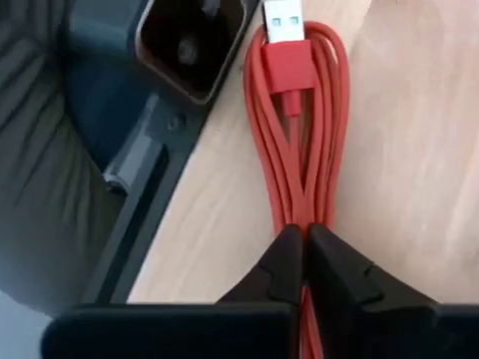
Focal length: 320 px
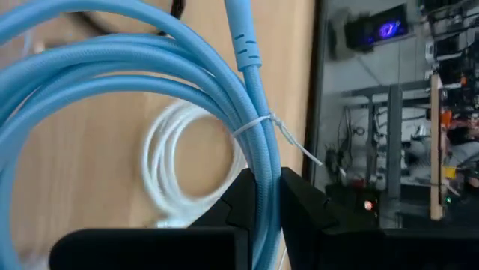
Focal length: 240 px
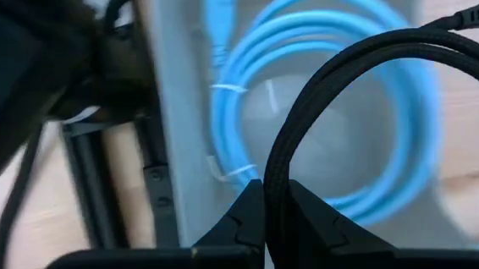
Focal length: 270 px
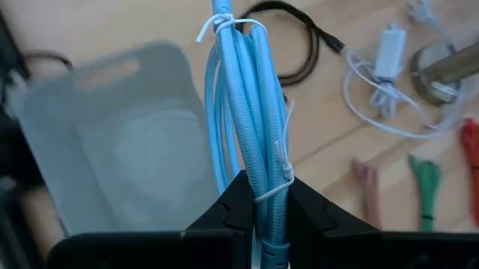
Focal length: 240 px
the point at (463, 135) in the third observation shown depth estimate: 19.2 cm
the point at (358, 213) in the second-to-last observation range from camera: 17.0 cm
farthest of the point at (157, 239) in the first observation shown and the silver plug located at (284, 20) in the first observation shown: the point at (157, 239) in the first observation shown
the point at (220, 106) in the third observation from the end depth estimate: 10.0 cm
